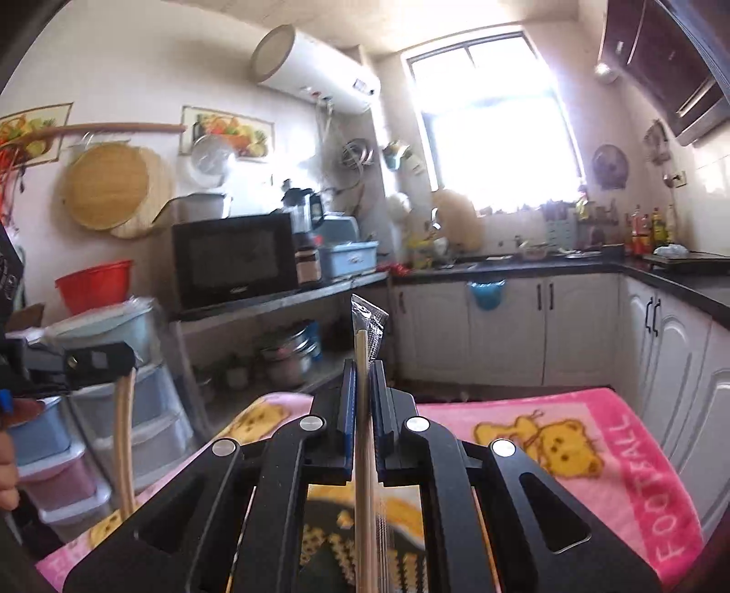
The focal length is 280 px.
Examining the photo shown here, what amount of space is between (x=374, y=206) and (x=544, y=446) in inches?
69.50

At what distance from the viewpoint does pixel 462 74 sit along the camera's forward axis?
1.63 metres

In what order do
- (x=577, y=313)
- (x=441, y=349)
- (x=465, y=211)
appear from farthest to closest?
(x=465, y=211), (x=441, y=349), (x=577, y=313)

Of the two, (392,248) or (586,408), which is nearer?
(586,408)

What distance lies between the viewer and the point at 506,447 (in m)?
0.07

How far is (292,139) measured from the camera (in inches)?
58.37

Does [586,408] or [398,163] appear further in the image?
[398,163]

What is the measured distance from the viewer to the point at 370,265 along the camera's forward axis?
154.4cm

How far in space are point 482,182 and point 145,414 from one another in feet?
7.38

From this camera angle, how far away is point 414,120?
6.081 ft

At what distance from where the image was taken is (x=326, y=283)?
3.903 ft

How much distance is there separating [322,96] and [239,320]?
1412mm

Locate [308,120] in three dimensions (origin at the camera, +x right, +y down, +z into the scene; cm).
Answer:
(-36.0, -121.1, 158.1)

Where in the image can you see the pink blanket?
(593,433)

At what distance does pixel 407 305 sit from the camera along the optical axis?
158.1 centimetres

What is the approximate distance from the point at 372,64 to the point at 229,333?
2378mm

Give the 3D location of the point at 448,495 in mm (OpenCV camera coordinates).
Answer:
(20, 46, 52)

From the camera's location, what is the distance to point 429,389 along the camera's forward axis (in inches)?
62.46
